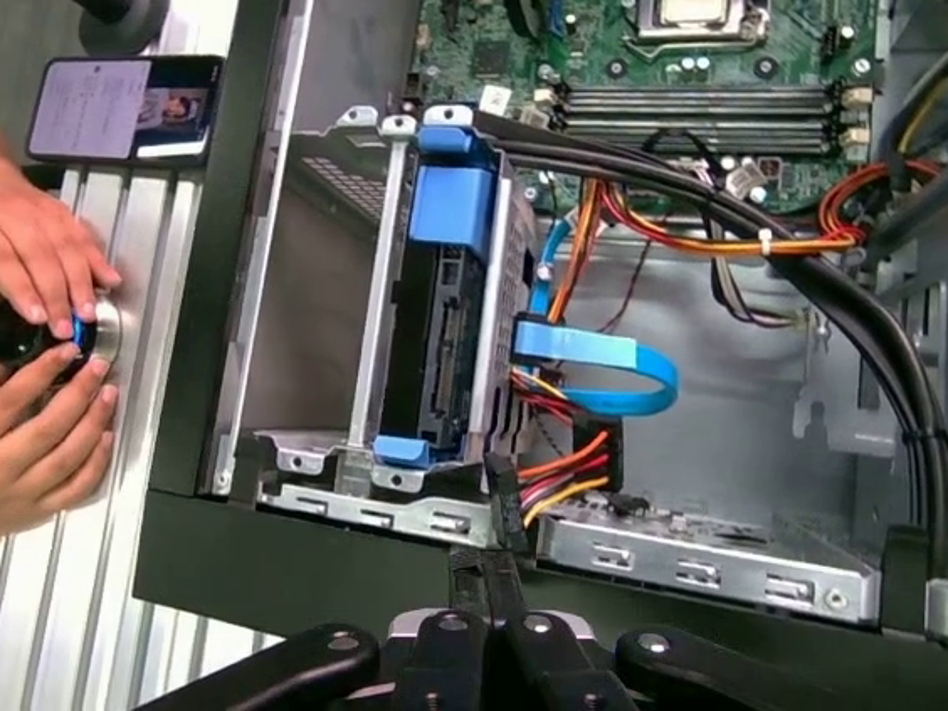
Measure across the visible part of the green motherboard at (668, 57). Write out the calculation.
Actual size ≈ 24.5 cm
Edge pixels: (416, 57), (874, 57)
Size in pixels = 874 - 416 = 458 px
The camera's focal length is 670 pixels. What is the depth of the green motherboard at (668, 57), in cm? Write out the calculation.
Distance from the camera = focal length · actual size / size in pixels = 670 · 24.5 / 458 = 35.8 cm
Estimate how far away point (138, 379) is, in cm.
44.5
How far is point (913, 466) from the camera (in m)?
0.193
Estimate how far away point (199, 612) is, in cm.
21.1
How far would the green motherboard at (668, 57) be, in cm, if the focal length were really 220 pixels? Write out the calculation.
Distance from the camera = focal length · actual size / size in pixels = 220 · 24.5 / 458 = 11.8 cm
